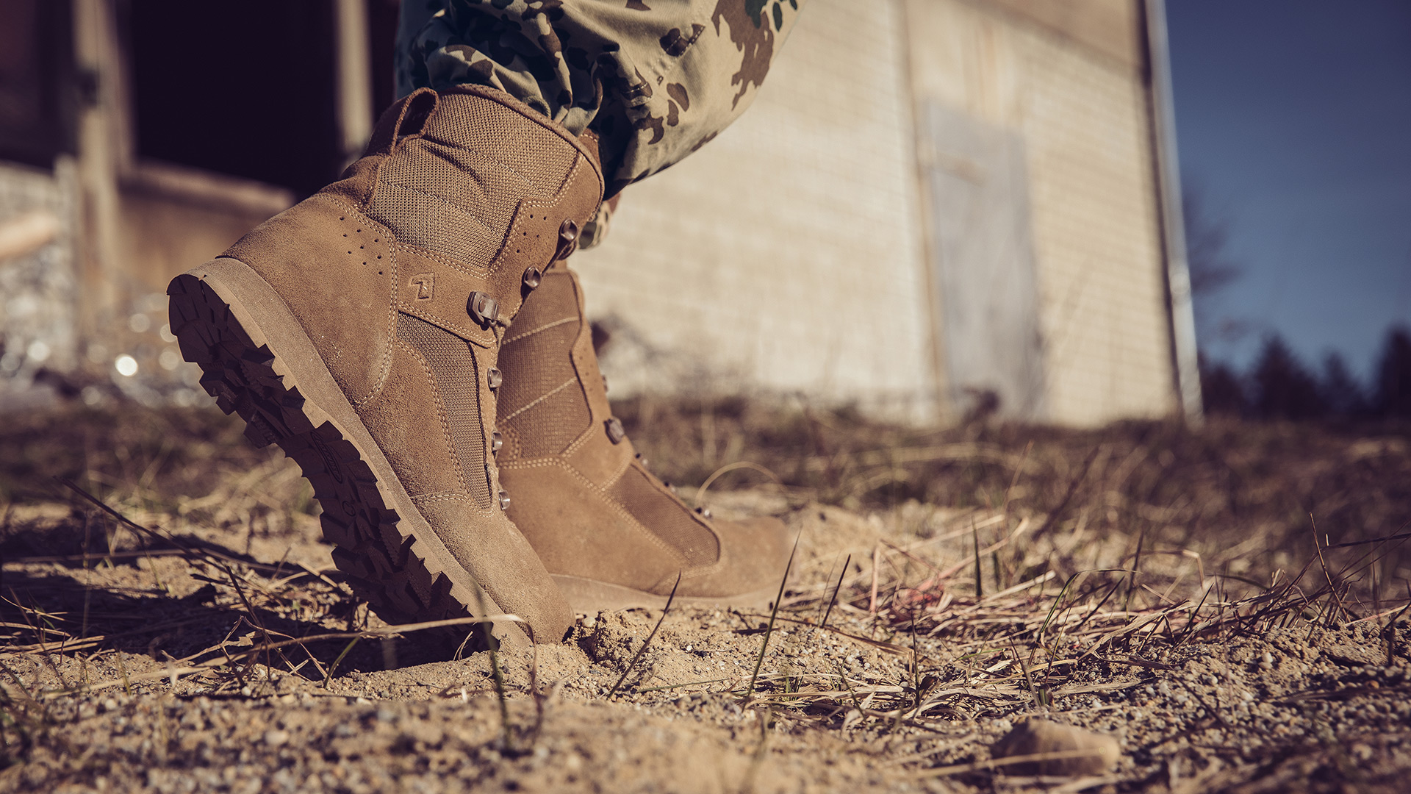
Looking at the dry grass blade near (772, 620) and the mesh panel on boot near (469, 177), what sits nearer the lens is the dry grass blade.
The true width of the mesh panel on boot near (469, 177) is 8.8 centimeters.
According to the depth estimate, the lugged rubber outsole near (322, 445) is 59.8 centimeters from the camera.
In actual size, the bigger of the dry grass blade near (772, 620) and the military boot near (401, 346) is the military boot.
